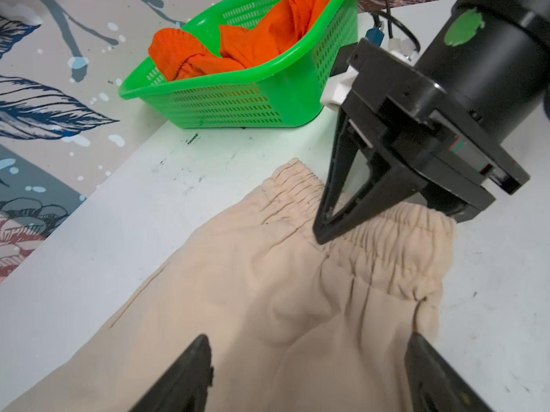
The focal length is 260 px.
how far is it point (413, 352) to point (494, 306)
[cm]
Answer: 10.3 cm
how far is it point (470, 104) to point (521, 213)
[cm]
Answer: 11.4 cm
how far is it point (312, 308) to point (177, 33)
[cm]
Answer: 32.5 cm
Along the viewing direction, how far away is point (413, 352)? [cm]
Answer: 8.4 cm
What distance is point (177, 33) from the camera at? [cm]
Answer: 32.2 cm
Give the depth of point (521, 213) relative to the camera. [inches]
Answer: 6.3 in
